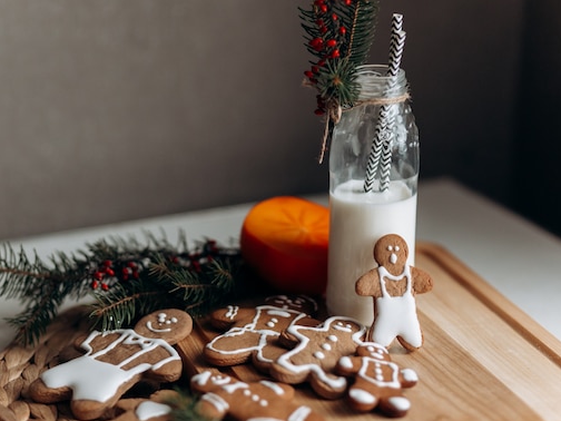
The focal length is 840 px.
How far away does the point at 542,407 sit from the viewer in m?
0.82

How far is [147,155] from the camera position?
1.41m

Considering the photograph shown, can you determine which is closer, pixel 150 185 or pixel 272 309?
pixel 272 309

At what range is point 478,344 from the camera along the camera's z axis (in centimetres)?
95

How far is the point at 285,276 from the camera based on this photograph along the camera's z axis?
1030mm

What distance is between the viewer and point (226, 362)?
88cm

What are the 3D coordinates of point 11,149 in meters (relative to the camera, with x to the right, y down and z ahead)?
(-0.43, -0.10, 1.34)

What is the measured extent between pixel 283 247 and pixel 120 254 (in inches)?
8.4

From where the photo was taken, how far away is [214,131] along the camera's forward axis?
143cm

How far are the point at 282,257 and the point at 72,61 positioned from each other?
0.53 meters

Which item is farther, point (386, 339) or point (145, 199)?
point (145, 199)

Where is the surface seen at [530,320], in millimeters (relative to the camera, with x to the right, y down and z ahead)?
(292, 128, 994)

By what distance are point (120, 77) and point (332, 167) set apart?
1.71 ft

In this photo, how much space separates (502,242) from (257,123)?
0.45 m

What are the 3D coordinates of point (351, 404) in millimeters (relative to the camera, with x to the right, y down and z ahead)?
(66, 182, 793)

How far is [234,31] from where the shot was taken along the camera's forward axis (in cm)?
137

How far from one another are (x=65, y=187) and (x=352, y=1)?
27.1 inches

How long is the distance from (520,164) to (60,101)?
0.81 metres

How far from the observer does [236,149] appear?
1.45 m

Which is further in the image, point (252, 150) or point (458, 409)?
point (252, 150)

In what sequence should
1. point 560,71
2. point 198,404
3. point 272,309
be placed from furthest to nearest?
point 560,71 > point 272,309 > point 198,404

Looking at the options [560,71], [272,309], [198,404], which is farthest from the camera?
[560,71]

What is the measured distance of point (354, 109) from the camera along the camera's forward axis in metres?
0.94
